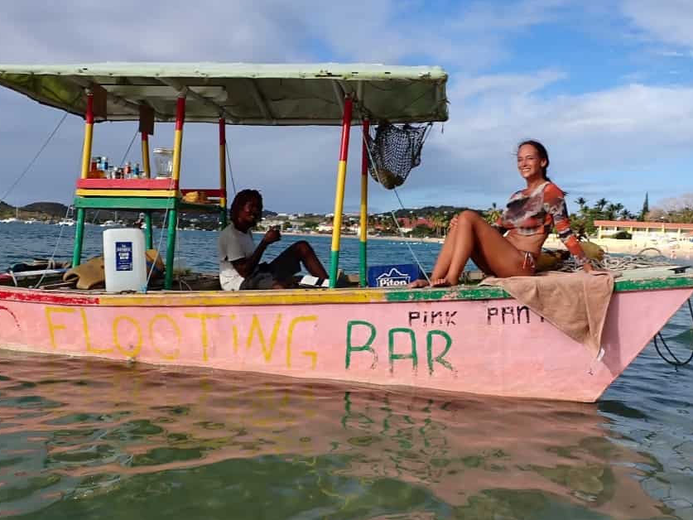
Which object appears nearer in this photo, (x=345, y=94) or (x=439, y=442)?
(x=439, y=442)

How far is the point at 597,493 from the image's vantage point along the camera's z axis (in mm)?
3647

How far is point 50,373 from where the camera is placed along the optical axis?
18.5ft

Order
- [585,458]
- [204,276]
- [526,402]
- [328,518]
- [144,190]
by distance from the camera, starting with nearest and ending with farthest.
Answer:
[328,518]
[585,458]
[526,402]
[144,190]
[204,276]

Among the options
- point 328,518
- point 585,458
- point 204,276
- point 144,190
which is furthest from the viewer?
point 204,276

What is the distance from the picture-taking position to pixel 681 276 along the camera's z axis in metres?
4.83

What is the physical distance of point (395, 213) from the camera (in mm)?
6181

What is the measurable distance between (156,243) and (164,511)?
7410 mm

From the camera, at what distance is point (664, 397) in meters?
6.21

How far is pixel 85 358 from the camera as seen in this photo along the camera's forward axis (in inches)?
238

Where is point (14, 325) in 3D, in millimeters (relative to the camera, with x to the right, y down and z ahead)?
(-3506, 682, 6186)

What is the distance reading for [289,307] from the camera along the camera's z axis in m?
5.39

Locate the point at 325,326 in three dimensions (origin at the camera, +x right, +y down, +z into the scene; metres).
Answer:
(-0.19, 0.59, 5.38)

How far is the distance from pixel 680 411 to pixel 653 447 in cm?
139

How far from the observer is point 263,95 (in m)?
7.12

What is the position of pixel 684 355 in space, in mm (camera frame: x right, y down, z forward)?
(4890, 1377, 8879)

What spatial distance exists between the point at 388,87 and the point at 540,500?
13.0ft

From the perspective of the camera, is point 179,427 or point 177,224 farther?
point 177,224

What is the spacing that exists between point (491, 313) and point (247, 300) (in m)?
2.16

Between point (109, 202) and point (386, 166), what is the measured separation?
3103 mm

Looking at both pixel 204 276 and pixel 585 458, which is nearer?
pixel 585 458

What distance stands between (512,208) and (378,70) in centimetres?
175

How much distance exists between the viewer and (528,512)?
335cm
